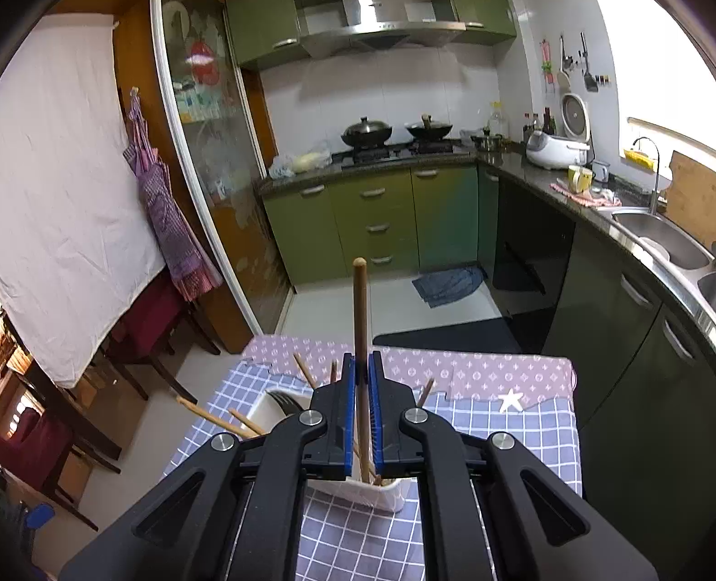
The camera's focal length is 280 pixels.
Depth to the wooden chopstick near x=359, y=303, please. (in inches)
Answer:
4.6
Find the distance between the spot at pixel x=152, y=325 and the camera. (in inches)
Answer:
43.4
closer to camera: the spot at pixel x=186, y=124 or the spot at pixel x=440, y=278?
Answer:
spot at pixel x=186, y=124
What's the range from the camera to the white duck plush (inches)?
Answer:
no white duck plush visible
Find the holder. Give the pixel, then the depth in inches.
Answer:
x=278, y=404, 9.9 in
